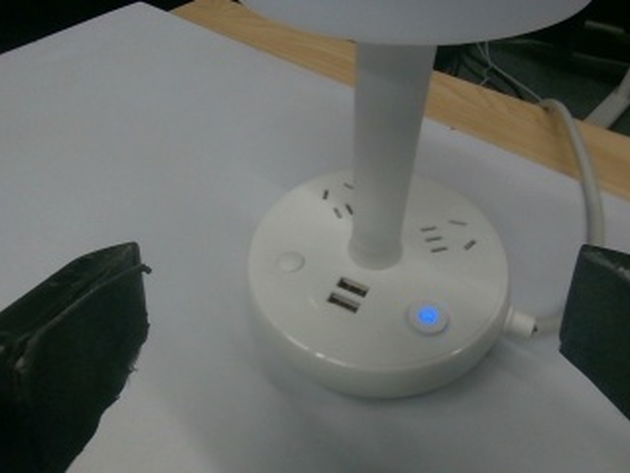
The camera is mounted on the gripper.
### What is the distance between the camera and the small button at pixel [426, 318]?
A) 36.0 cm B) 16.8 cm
B)

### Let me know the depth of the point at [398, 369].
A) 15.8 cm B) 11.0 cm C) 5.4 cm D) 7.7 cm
A)

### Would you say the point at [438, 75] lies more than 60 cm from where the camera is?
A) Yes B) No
B)

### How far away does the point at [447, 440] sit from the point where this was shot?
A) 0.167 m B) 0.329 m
A)

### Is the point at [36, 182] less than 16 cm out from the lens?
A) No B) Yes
A)

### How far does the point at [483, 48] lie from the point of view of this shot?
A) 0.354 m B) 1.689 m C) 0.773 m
B)

